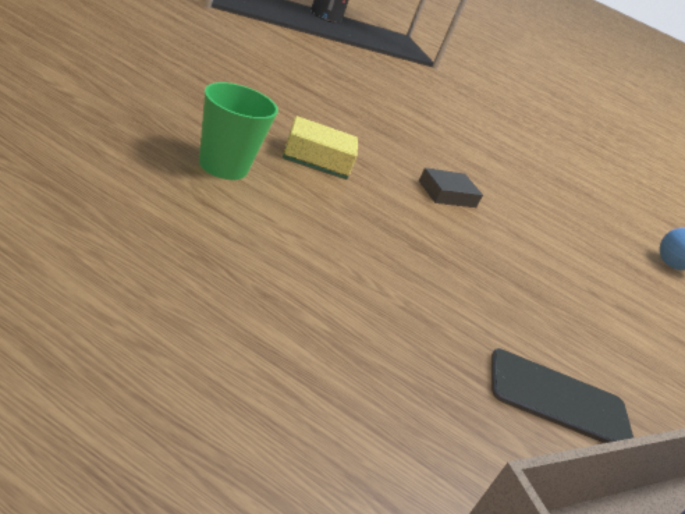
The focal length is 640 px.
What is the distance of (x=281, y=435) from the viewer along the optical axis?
1.578ft

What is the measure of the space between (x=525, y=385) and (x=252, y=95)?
0.444 metres

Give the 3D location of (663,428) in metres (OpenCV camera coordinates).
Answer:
(0.329, 0.176, 0.643)

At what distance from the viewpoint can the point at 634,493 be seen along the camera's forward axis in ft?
1.803

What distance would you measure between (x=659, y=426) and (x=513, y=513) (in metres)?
0.305

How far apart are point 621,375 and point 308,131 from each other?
478 millimetres

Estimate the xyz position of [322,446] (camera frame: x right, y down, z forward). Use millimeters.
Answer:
(-15, 142, 485)

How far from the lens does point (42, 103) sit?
73.7 centimetres

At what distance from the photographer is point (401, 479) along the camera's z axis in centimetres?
48.4

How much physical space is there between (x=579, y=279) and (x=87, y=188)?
61.4 cm

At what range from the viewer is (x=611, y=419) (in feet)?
2.008

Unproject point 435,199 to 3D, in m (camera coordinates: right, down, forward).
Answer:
(0.129, -0.079, 0.876)

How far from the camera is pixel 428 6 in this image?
6.548 ft

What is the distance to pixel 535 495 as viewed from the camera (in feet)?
1.355

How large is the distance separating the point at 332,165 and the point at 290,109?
18.2cm

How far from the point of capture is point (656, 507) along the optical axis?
545mm

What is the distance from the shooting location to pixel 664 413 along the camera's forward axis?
2.182ft
